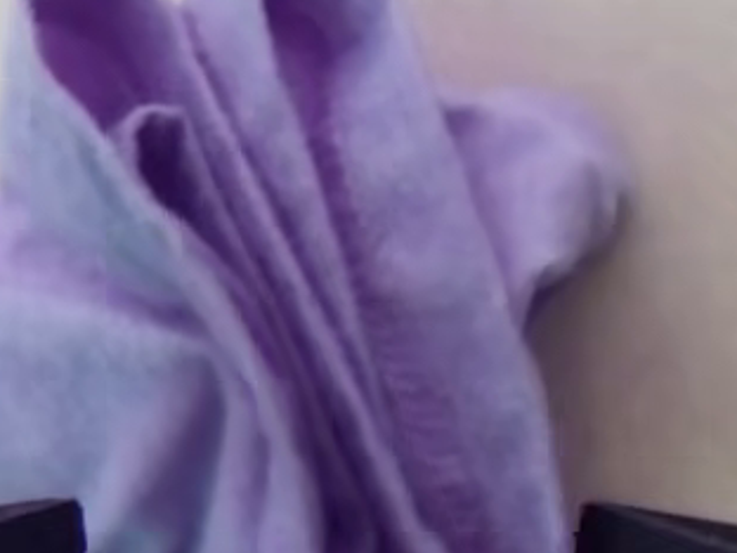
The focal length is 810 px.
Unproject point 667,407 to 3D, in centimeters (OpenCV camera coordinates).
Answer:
(5.1, 2.2, 13.0)

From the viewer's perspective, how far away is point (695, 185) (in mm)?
123

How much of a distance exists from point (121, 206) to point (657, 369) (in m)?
0.089

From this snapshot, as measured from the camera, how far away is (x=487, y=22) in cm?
13.3

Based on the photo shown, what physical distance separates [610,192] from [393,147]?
42mm

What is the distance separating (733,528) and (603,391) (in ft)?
0.187

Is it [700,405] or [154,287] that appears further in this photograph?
[700,405]

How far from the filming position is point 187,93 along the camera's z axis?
9.9cm

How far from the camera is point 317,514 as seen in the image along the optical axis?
97mm

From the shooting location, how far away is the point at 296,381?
3.87 inches

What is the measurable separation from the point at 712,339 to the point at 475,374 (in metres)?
0.053

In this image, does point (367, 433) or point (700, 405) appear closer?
point (367, 433)

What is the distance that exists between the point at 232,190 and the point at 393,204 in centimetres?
1.9

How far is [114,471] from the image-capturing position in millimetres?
110

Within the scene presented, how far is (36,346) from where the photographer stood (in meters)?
0.114

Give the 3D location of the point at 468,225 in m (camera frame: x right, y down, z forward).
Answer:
(0.012, -0.006, 0.095)

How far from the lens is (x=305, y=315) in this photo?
3.76 inches

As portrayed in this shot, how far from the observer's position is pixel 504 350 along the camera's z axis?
3.77 inches

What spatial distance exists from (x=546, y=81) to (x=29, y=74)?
0.265 ft

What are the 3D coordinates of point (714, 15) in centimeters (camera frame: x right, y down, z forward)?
(5.5, -4.2, 11.7)
